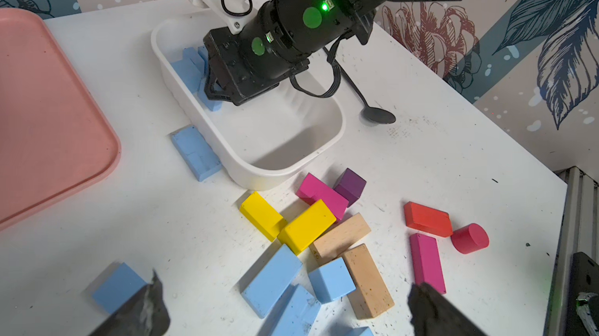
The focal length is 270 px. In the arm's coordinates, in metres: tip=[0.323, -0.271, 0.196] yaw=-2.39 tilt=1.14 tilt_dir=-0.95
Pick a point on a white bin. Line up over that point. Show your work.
White bin: at (277, 175)
Where the gripper would land: (227, 334)
Gap right in the picture: about 0.025 m
Gap up in the picture: about 0.118 m
Picture right, in the arm's axes = (cos(yaw), sin(yaw)) = (cos(-2.39), sin(-2.39)) = (-0.731, -0.683)
Picture up, in the arm's axes = (-sin(yaw), cos(yaw)) = (0.683, -0.731)
Move = gap right * picture right + gap up * picture up = 0.025 * (-0.731, -0.683) + 0.118 * (0.683, -0.731) = (0.062, -0.103) m
New position = tip + move = (0.323, -0.271) + (0.062, -0.103) = (0.385, -0.374) m
Distance to move = sqrt(0.062^2 + (-0.103)^2) = 0.120 m
Lined up before the move (within 0.02 m)? 0.120 >= 0.02, so no
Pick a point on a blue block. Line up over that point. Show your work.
Blue block: at (116, 286)
Where the gripper would land: (227, 334)
Gap right in the picture: about -0.096 m
Gap up in the picture: about 0.029 m
Picture right, in the arm's axes = (cos(yaw), sin(yaw)) = (cos(-2.39), sin(-2.39)) = (-0.731, -0.683)
Picture up, in the arm's axes = (-sin(yaw), cos(yaw)) = (0.683, -0.731)
Move = gap right * picture right + gap up * picture up = -0.096 * (-0.731, -0.683) + 0.029 * (0.683, -0.731) = (0.090, 0.044) m
New position = tip + move = (0.323, -0.271) + (0.090, 0.044) = (0.413, -0.227) m
Distance to move = sqrt(0.090^2 + 0.044^2) = 0.100 m
Lined up before the move (within 0.02 m)? 0.100 >= 0.02, so no
